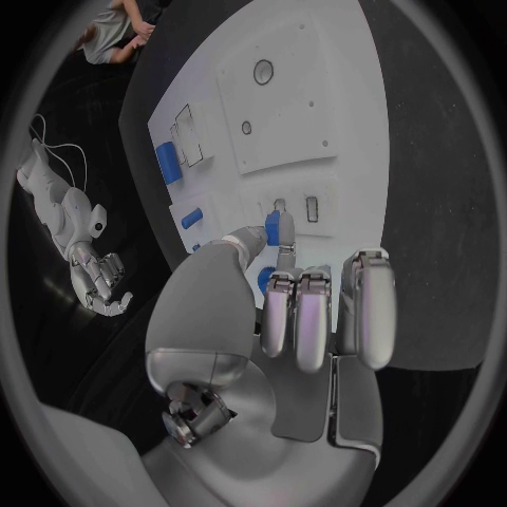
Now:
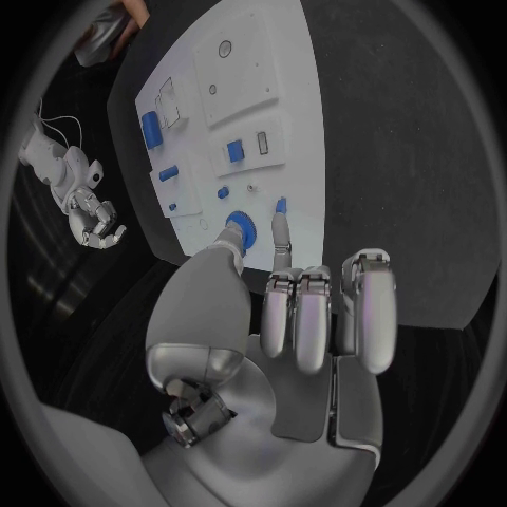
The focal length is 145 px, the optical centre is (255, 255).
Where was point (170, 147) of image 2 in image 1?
[192, 184]
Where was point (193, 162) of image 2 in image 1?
[221, 208]
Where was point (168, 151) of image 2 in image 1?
[189, 188]
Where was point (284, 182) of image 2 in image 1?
[332, 253]
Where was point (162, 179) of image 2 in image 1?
[184, 226]
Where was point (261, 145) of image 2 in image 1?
[310, 211]
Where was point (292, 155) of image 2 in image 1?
[345, 227]
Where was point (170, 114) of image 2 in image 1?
[190, 152]
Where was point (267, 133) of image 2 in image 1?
[320, 200]
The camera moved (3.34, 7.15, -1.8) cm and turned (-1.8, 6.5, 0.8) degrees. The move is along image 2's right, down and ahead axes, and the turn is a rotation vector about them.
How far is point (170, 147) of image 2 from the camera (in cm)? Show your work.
Same point in image 1: (192, 184)
Lens distortion: too large to triangulate
Estimated depth ≈ 23.4 cm
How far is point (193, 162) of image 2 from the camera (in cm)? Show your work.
Same point in image 1: (221, 208)
Lens distortion: too large to triangulate
Estimated depth ≈ 23.2 cm
